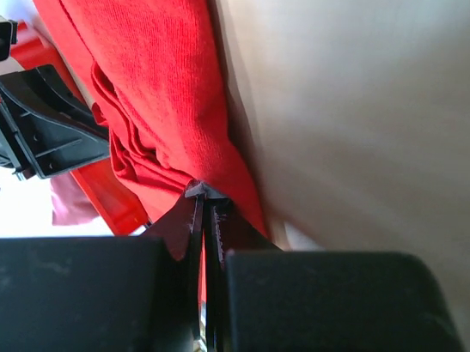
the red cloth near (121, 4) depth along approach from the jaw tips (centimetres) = 1.4
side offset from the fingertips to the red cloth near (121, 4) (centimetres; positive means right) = -2.4
